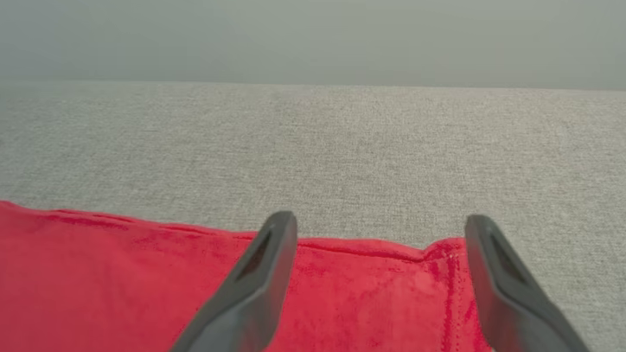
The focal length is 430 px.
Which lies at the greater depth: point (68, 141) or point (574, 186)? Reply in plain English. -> My answer is point (68, 141).
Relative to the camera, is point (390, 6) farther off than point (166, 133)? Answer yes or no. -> Yes.
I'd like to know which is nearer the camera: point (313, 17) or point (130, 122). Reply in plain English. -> That would be point (130, 122).
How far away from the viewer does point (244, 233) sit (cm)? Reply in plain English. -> About 18.7 centimeters from the camera.
